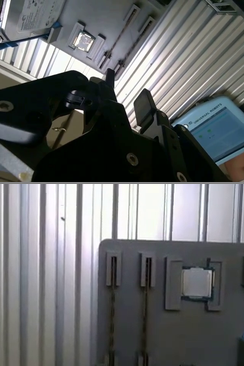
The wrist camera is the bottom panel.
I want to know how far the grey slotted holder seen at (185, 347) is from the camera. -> 35.5 cm
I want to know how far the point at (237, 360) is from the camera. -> 35.8 cm
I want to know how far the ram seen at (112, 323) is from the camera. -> 34.9 cm
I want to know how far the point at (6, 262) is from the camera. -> 35.3 cm
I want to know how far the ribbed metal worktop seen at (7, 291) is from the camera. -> 35.4 cm
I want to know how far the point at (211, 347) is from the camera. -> 35.7 cm
